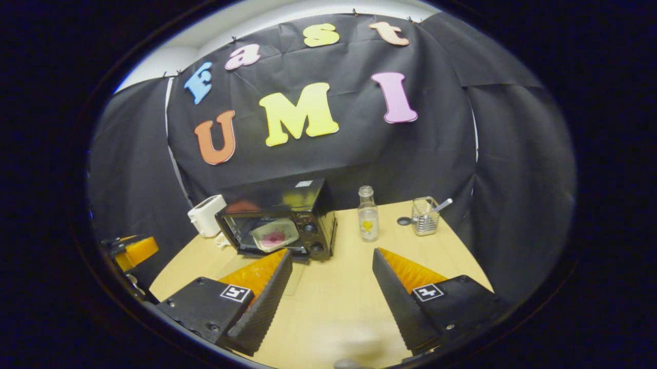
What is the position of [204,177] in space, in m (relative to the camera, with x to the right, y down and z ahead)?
(-0.781, -0.083, 0.815)

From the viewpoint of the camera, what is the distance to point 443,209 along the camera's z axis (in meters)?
0.763

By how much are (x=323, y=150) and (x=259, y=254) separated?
0.564 meters

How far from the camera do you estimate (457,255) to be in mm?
320

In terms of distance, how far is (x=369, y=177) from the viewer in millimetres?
760

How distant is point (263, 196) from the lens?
534 millimetres

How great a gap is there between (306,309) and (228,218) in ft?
1.286

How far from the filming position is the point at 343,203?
0.826 meters

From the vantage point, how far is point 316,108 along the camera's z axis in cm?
68.5

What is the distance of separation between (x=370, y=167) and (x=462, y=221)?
74.8 centimetres

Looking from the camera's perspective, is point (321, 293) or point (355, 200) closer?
point (321, 293)

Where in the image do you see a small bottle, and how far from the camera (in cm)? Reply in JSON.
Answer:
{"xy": [367, 215], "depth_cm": 46.0}

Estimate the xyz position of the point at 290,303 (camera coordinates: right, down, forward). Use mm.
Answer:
(-94, 322, 305)

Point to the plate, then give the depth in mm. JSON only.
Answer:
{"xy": [274, 237], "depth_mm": 466}

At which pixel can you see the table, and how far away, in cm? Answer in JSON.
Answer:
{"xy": [451, 256], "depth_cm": 32.6}

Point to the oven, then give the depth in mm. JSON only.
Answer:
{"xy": [303, 207], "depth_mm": 395}

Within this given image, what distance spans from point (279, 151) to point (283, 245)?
0.515 metres

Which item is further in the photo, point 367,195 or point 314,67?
point 314,67

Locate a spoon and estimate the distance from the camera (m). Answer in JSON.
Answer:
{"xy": [444, 204], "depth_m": 0.382}

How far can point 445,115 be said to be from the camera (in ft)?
1.928

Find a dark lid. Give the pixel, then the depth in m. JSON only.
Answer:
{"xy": [403, 221], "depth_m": 0.552}

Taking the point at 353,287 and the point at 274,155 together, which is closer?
the point at 353,287

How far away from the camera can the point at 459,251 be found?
1.080 feet
